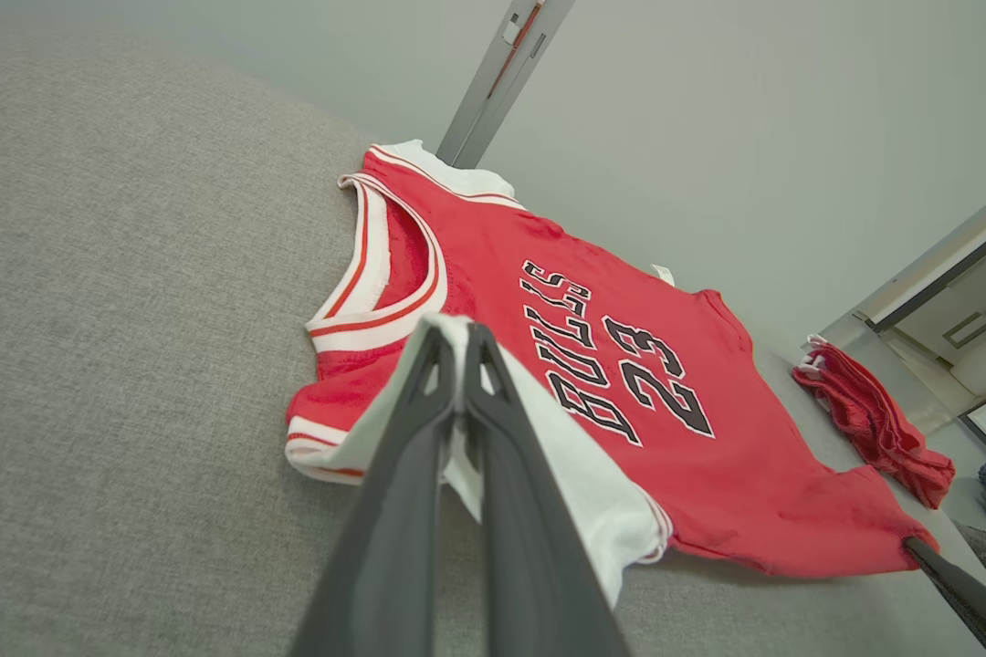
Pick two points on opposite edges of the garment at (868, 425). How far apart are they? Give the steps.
Physical span ≈ 5.5 cm
Edges: (851, 441), (894, 402)
Apparent span = √((894 − 851)² + (441 − 402)²) = 58 px
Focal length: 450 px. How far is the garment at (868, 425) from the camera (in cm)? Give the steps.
Distance = focal length × physical span ÷ apparent span = 450 × 5.5 ÷ 58 = 42.7 cm
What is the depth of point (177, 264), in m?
0.20
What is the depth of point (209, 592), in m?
0.14
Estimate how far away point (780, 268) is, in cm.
93.3
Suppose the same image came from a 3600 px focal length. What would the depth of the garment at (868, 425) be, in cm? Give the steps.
Distance = focal length × physical span ÷ apparent span = 3600 × 5.5 ÷ 58 = 341.4 cm
